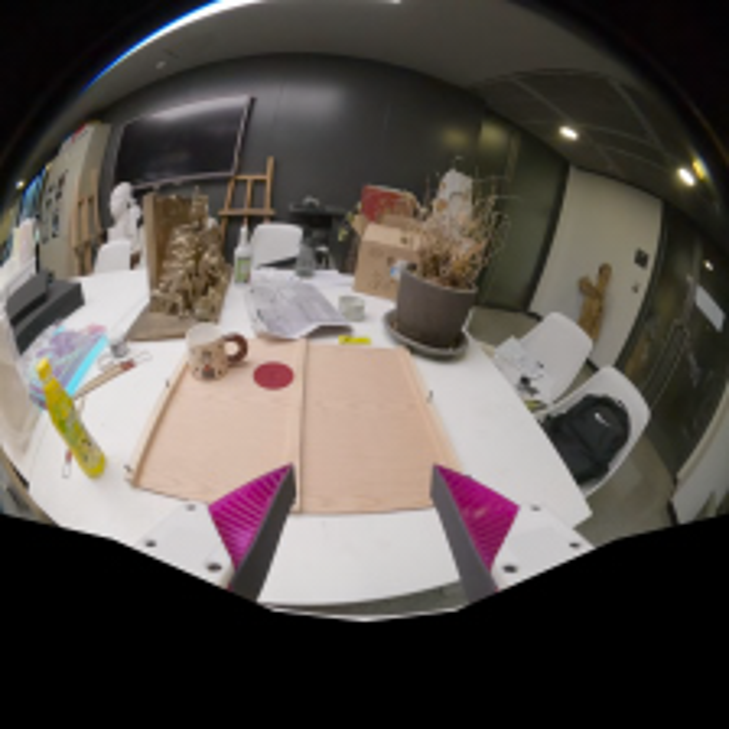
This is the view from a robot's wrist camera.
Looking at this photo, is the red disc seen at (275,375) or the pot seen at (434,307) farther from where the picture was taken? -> the pot
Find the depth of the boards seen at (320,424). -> roughly 51.6 cm
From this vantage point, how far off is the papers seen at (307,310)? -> roughly 86.0 cm
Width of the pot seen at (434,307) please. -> roughly 19.1 cm
